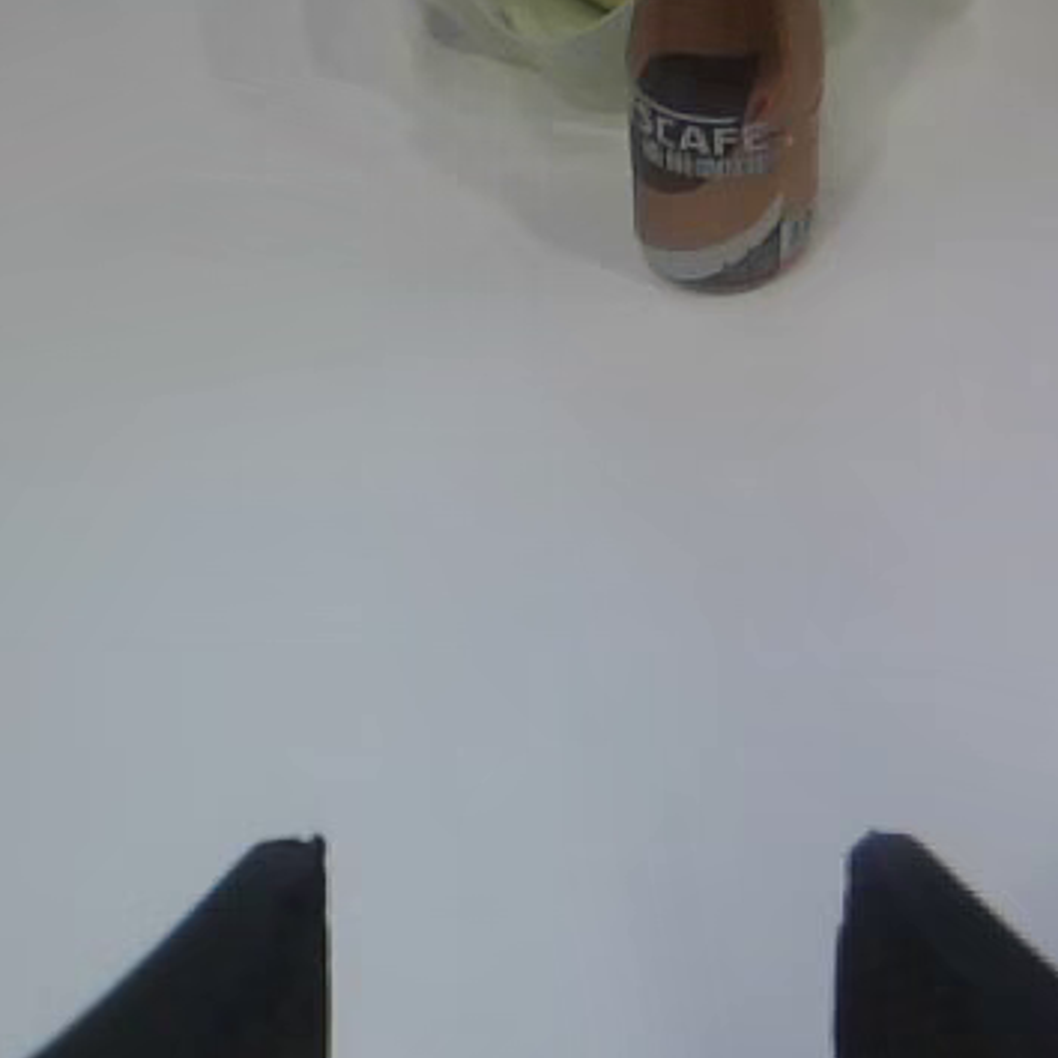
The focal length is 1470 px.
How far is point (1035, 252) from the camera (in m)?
0.47
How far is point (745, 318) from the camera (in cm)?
46.1
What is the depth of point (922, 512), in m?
0.41
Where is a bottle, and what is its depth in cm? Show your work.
Position in the image: (727, 34)
Edge pixels: (632, 88), (820, 88)
Size in pixels = 820 − 632 = 188 px
Real size ≈ 5.3 cm
Depth = focal length × real size / size in pixels = 1470 × 5.3 / 188 = 41.4 cm
